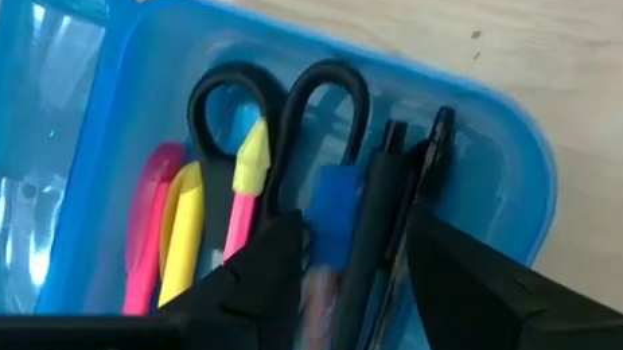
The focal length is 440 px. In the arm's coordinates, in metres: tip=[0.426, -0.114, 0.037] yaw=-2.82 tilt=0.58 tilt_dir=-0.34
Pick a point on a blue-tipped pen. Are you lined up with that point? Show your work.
Blue-tipped pen: at (334, 210)
Where the gripper would land: (373, 216)
Offset right in the picture: about -0.012 m
Offset up in the picture: about 0.001 m
Picture right, in the arm's axes = (cos(yaw), sin(yaw)) = (cos(-2.82), sin(-2.82)) = (-0.949, -0.316)
Picture up, in the arm's axes = (-sin(yaw), cos(yaw)) = (0.316, -0.949)
Move = offset right * picture right + offset up * picture up = -0.012 * (-0.949, -0.316) + 0.001 * (0.316, -0.949) = (0.012, 0.003) m
Target = tip + move = (0.426, -0.114) + (0.012, 0.003) = (0.438, -0.111) m
Length of the move = sqrt(0.012^2 + 0.003^2) = 0.012 m
Lined up (within 0.02 m)? 0.012 < 0.02, so yes
